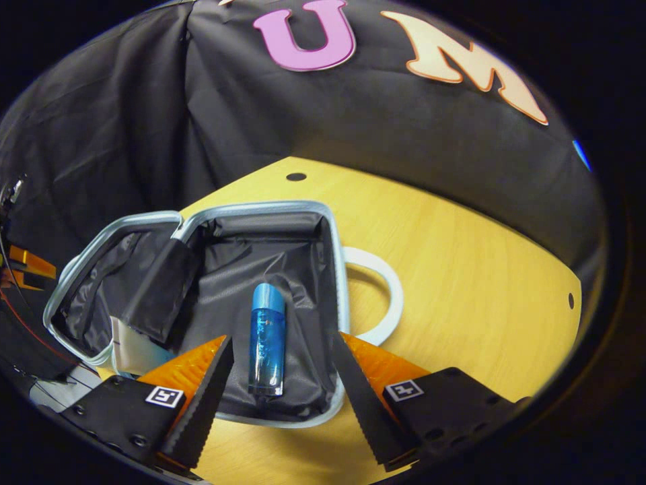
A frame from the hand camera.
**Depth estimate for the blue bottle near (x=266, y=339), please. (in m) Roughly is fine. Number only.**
0.19

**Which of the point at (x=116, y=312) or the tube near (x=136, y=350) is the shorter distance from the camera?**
tube near (x=136, y=350)

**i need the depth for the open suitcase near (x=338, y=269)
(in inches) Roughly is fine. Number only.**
9

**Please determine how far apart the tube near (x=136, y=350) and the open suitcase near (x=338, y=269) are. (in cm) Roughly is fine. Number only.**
22

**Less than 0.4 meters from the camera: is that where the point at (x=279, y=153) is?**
No.

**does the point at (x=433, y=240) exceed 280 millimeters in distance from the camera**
Yes.

